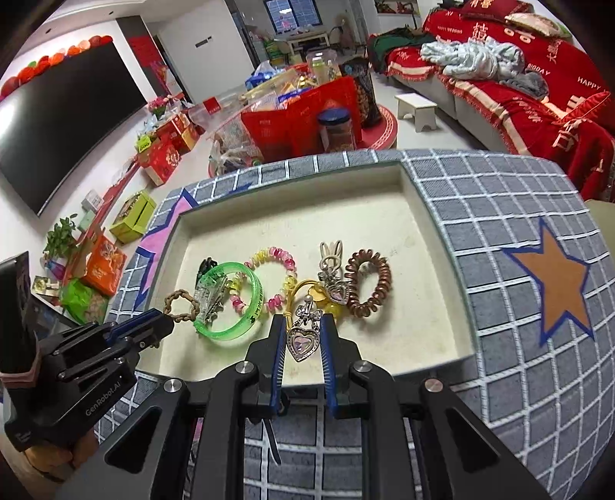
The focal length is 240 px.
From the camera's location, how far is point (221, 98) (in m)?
0.631

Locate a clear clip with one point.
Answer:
(208, 298)

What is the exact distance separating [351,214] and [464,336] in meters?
0.165

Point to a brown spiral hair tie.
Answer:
(369, 283)

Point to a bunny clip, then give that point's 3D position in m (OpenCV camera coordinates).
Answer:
(333, 252), at (0.030, -0.010, 0.223)

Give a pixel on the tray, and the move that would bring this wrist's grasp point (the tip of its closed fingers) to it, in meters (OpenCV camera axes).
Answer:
(269, 227), offset (-0.037, -0.077, 0.138)

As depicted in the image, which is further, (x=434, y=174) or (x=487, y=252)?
(x=434, y=174)

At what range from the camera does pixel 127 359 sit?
0.116 metres

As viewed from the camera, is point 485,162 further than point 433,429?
Yes

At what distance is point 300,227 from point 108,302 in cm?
156.2

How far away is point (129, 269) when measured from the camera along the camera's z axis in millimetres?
319

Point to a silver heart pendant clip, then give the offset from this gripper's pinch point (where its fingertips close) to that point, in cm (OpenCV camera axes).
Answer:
[304,342], offset (0.1, 0.8, -0.2)

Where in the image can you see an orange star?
[557,285]

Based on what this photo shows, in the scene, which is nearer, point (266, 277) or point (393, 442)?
point (393, 442)

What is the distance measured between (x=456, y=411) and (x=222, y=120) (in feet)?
2.945

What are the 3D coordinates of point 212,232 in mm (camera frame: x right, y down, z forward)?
(-116, -39, 294)

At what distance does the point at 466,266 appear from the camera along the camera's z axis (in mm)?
179

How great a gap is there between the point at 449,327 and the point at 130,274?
1.389 feet

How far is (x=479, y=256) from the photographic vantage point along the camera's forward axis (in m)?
0.179

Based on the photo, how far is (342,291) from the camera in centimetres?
18.4

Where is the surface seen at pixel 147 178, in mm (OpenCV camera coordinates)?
(-1437, -790, 1777)

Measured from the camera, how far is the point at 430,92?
111.4 centimetres

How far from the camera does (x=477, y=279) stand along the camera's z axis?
16.9 cm
